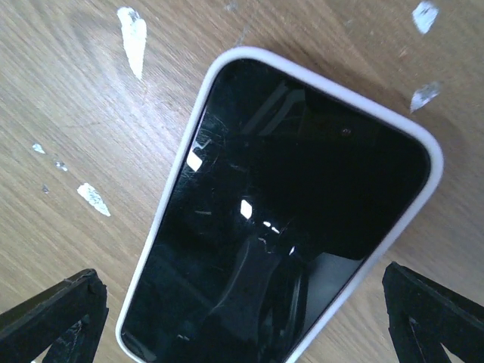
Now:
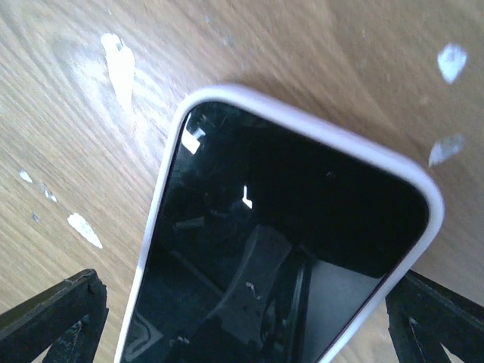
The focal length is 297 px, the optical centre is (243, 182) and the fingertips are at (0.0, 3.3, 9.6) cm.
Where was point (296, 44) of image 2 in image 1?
[291, 6]
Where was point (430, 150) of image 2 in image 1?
[411, 98]
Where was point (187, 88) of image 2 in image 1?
[194, 52]
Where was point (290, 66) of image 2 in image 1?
[286, 26]
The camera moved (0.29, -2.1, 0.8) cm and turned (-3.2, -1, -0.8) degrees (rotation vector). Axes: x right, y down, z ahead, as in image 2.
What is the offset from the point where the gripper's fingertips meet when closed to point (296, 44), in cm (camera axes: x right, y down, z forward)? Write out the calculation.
Same point in image 1: (291, 6)
Lens distortion: small
Corrected for the turn = (291, 6) rotated by (3.2, 1, 0.8) degrees = (301, -17)
Parallax in y = -17 - 44 = -61 px
Pixels from centre = -17 - 182 = -199 px
Depth = (focal length · move down - pixels from centre · move ahead) / parallax = (297 · (-2.1) - (-199) · 0.8) / (-61) = (-623.7 - (-159.2)) / (-61) = -464.5 / (-61) = 7.6 cm
Right of the camera = (x - centre x) · depth / focal length = (296 - 243) · 7.6 / 297 = 1.4 cm
Down from the camera = (y - centre y) · depth / focal length = (44 - 182) · 7.6 / 297 = -3.5 cm
Offset = (right, down, depth) - fingertips = (1.4, -3.5, 7.6) - (0.0, 3.3, 9.6) = (1.4, -6.8, -2.0) cm
Between the fingers? no
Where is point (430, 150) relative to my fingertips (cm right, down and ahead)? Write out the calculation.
Same point in image 1: (411, 98)
Lens distortion: small
Corrected for the turn = (411, 98) rotated by (3.2, 1, 0.8) degrees = (422, 81)
Parallax in y = 81 - 150 = -69 px
Pixels from centre = 81 - 182 = -101 px
Depth = (focal length · move down - pixels from centre · move ahead) / parallax = (297 · (-2.1) - (-101) · 0.8) / (-69) = (-623.7 - (-80.8)) / (-69) = -542.9 / (-69) = 7.9 cm
Right of the camera = (x - centre x) · depth / focal length = (430 - 243) · 7.9 / 297 = 5.0 cm
Down from the camera = (y - centre y) · depth / focal length = (150 - 182) · 7.9 / 297 = -0.9 cm
Offset = (right, down, depth) - fingertips = (5.0, -0.9, 7.9) - (0.0, 3.3, 9.6) = (5.0, -4.2, -1.7) cm
Between the fingers? no
